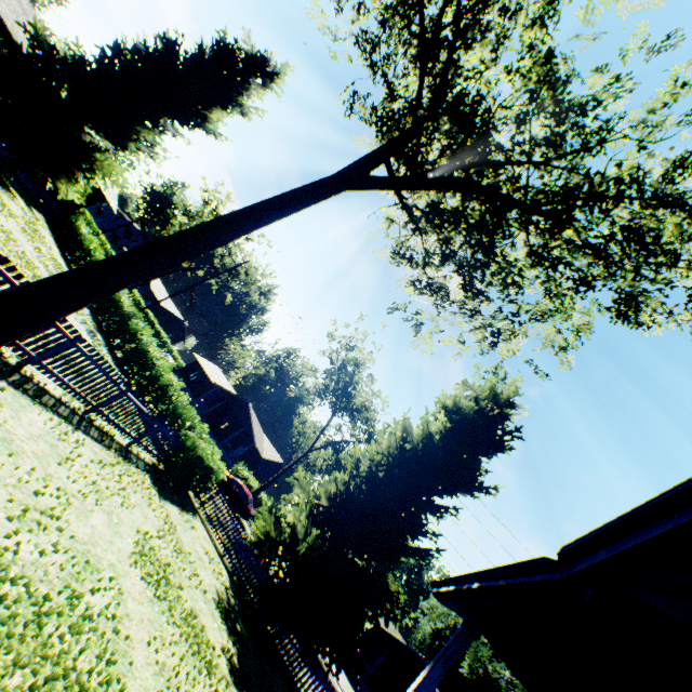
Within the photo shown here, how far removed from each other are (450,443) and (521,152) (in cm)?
1174

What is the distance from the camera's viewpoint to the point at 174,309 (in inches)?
2783

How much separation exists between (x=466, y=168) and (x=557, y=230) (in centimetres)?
269

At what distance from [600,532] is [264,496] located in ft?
140

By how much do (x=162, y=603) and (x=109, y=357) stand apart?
14.2 meters

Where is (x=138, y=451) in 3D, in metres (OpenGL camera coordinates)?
(-7.53, -3.83, -12.58)

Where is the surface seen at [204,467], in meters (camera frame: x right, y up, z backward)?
(-6.18, -5.33, -15.15)

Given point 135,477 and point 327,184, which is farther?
point 135,477

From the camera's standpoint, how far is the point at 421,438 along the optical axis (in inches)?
644

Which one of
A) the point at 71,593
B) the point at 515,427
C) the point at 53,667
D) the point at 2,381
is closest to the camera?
the point at 53,667

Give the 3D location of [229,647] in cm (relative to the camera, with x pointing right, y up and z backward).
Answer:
(-319, -825, -948)

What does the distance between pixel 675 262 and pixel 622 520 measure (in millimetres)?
7713

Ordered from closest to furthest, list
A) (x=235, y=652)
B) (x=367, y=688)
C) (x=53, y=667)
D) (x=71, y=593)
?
(x=53, y=667), (x=71, y=593), (x=235, y=652), (x=367, y=688)

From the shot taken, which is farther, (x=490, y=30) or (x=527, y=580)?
(x=490, y=30)

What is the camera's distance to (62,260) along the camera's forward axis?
2219cm

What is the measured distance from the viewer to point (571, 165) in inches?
400

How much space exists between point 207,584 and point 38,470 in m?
7.33

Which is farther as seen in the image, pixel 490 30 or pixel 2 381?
pixel 490 30

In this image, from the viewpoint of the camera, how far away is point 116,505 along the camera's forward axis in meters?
8.22

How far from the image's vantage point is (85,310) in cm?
1922

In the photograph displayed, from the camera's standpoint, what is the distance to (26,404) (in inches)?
283

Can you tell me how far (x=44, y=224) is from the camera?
2434 cm

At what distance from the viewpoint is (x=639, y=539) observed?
6.49 ft
